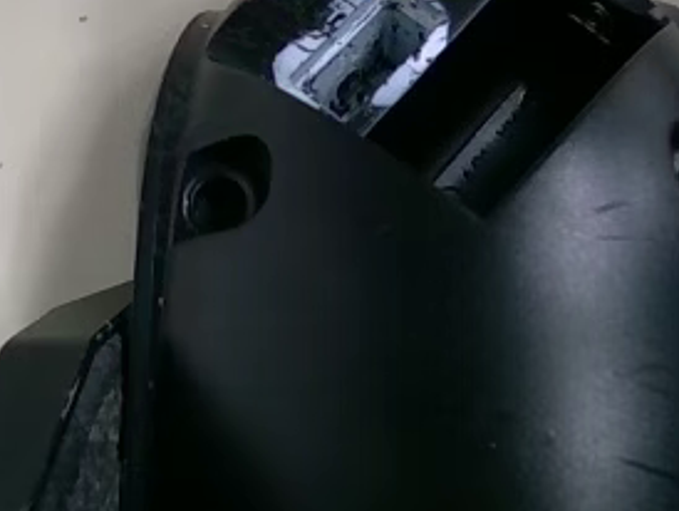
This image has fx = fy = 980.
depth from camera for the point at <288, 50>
The depth is 8.9 cm.
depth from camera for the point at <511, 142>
The depth is 8.6 cm.
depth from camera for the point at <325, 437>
The depth is 7.6 cm.
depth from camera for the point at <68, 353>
The depth is 7.5 cm.
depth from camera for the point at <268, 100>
The depth is 8.6 cm.
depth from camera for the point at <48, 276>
The depth is 10.9 cm.
